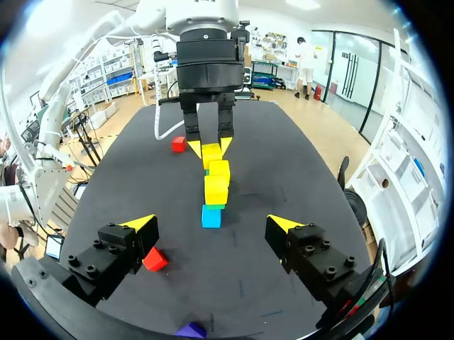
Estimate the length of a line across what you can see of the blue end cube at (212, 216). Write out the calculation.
Physical size ≈ 3.2 cm
Opposite edges: (201, 216), (221, 216)
Size in the image = 221 - 201 = 20 px
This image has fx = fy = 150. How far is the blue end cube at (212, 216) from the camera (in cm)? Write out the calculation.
Depth = focal length × physical size / size in the image = 150 × 3.2 / 20 = 24.0 cm
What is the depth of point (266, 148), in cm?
40.2
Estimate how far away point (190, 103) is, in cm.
19.5
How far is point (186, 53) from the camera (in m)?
0.127
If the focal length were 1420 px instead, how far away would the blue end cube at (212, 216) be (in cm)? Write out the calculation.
Depth = focal length × physical size / size in the image = 1420 × 3.2 / 20 = 227.2 cm
